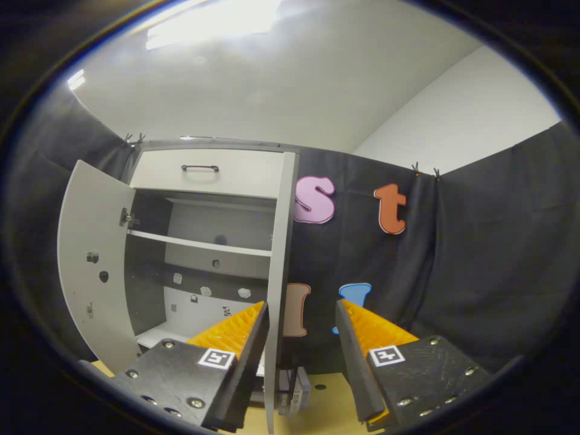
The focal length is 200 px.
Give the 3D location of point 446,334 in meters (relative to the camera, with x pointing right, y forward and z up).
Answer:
(0.655, 0.475, -0.564)

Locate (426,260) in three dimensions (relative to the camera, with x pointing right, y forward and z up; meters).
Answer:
(0.641, 0.731, -0.229)

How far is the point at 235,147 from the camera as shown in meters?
0.521

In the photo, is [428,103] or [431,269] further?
[428,103]

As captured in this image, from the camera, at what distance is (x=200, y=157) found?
50.4cm

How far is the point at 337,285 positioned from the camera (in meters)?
0.745

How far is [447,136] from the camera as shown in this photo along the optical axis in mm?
1000

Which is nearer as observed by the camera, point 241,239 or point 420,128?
point 241,239

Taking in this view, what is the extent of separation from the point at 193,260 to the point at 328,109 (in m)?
2.267

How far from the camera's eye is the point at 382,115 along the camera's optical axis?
1.922 meters

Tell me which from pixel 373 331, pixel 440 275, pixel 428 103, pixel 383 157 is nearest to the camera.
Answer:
pixel 373 331

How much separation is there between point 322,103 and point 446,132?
55.90 inches

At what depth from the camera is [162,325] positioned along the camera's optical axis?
1.913 feet

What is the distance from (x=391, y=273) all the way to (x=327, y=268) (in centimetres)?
30.5

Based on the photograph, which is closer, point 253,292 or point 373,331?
point 373,331

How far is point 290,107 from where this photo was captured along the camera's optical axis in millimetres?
1992

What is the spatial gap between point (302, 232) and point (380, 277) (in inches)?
16.52

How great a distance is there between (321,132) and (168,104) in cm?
213.2

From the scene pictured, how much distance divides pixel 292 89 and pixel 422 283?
224.6 centimetres

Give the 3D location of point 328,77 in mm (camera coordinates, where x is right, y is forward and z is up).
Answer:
(366, 1470, 1636)

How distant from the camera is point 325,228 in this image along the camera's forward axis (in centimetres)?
79.3

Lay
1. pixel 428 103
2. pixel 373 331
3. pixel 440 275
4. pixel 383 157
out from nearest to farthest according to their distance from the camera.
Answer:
pixel 373 331 → pixel 440 275 → pixel 428 103 → pixel 383 157

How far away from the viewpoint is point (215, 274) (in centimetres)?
71.0
